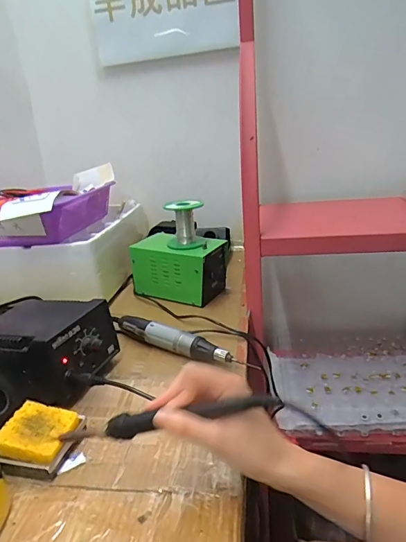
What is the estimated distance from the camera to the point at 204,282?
693 millimetres

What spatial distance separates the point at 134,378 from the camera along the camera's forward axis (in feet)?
1.704

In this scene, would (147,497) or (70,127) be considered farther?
(70,127)

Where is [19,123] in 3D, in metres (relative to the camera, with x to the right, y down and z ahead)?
(-0.411, -0.329, 0.900)

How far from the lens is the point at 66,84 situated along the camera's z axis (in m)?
0.866

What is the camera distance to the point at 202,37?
0.898 m

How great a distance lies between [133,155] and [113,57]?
20.5 centimetres

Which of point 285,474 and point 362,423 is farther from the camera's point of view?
point 362,423

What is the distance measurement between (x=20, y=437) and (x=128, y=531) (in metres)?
0.141

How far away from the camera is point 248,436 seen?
31.0 centimetres

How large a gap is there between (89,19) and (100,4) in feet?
0.116

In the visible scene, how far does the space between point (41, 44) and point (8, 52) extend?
0.070 m

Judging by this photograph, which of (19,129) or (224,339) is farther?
(19,129)

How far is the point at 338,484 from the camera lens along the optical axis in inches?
12.48

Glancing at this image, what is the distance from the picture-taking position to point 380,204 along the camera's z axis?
776mm

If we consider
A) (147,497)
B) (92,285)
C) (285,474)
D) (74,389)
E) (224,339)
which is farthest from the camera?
(92,285)

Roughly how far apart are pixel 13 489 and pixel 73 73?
79.0cm

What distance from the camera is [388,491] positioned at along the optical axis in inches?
12.86

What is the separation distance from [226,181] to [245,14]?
0.295m

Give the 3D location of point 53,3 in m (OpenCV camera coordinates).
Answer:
(-0.288, -0.516, 0.778)

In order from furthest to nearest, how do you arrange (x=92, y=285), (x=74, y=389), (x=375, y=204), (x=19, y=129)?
(x=19, y=129), (x=375, y=204), (x=92, y=285), (x=74, y=389)

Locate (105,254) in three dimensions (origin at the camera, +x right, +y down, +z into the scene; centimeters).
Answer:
(-17.6, -3.1, 72.8)

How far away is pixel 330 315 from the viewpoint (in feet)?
3.324
